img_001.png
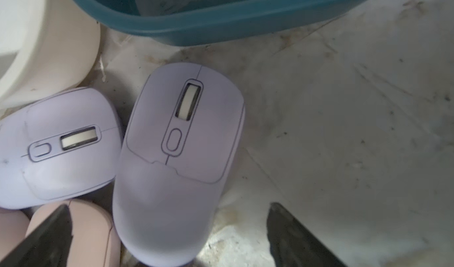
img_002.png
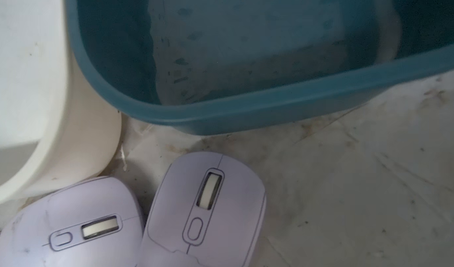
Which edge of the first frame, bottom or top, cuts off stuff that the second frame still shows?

top

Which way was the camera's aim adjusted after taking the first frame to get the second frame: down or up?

up

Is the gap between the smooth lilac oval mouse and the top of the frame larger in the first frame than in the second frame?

no

